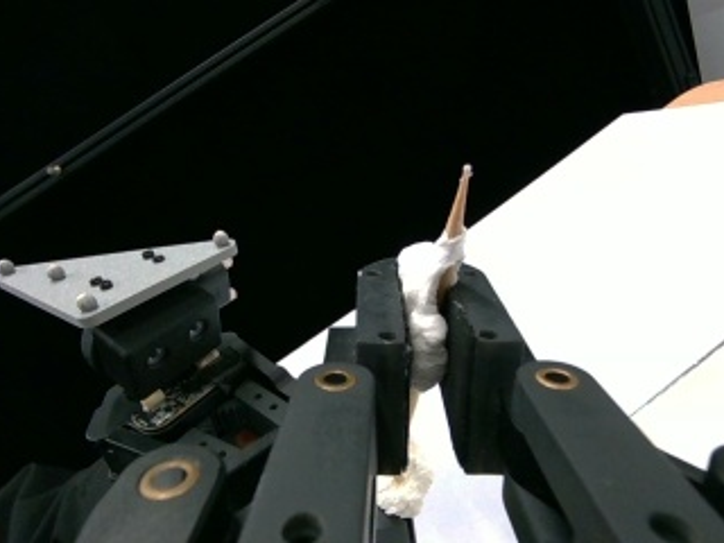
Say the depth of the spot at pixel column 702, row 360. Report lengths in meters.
about 0.222 m

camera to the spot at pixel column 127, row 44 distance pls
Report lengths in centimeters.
about 100.4 cm

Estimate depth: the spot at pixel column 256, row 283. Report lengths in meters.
about 1.180 m

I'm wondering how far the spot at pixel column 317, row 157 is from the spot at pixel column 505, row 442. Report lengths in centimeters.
about 111.5 cm

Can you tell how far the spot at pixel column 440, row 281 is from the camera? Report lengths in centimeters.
about 9.7 cm

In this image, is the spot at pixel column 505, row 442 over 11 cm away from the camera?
no

